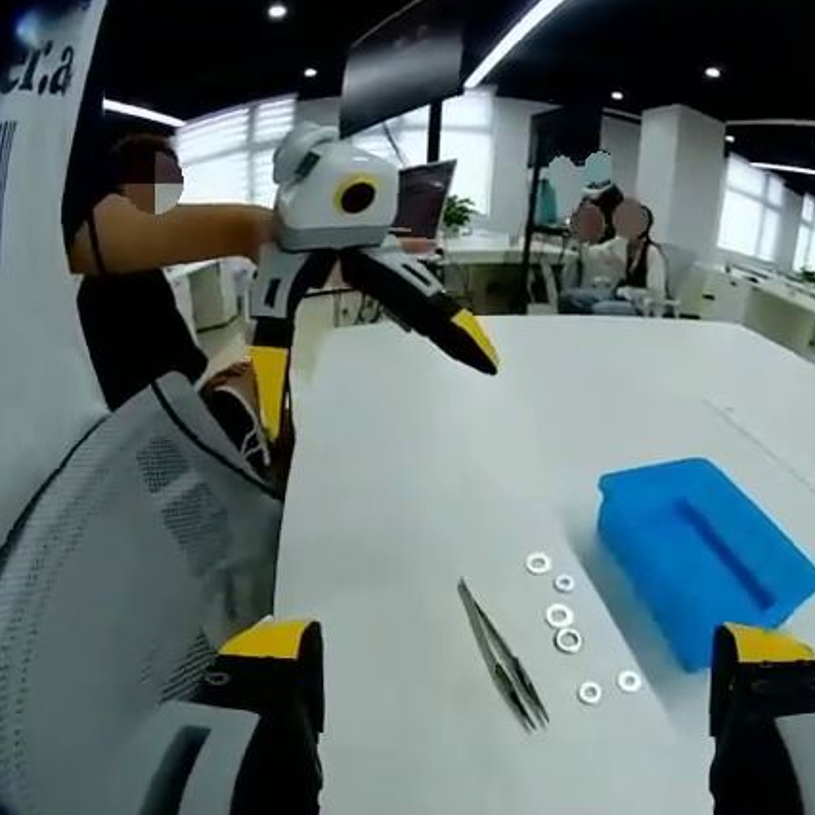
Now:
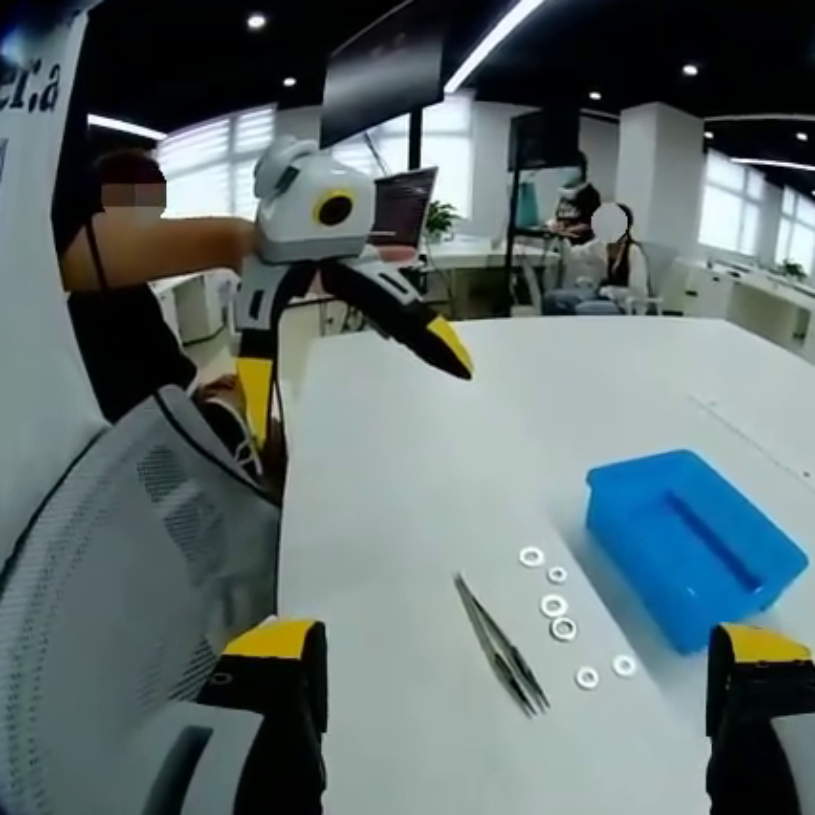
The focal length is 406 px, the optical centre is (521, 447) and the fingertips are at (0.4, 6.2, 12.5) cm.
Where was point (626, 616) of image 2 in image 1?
[633, 630]
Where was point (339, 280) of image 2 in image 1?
[359, 270]
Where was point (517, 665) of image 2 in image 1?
[518, 676]
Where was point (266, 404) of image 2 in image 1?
[281, 393]
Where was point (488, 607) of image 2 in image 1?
[491, 615]
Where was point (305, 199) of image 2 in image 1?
[326, 186]
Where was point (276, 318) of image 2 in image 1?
[293, 307]
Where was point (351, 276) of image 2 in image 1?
[372, 266]
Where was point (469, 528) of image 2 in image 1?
[476, 532]
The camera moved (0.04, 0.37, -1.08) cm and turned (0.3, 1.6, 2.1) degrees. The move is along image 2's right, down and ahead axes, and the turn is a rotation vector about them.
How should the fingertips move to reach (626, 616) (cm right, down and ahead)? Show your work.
In image 1: (633, 630)
Lens distortion: too large to triangulate
Depth ≈ 27.1 cm
Right of the camera ≈ 7.7 cm
Down from the camera ≈ 12.3 cm
Offset = (right, down, depth) - fingertips = (7.7, 12.3, 27.1) - (0.4, 6.2, 12.5) = (7.3, 6.1, 14.6) cm
Would closing now pinch that exact spot? no
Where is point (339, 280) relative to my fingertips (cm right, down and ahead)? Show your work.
In image 1: (359, 270)
Lens distortion: too large to triangulate
Depth ≈ 24.7 cm
Right of the camera ≈ -12.8 cm
Down from the camera ≈ -11.8 cm
Offset = (right, down, depth) - fingertips = (-12.8, -11.8, 24.7) - (0.4, 6.2, 12.5) = (-13.2, -18.0, 12.2) cm
Would closing now pinch that exact spot? no
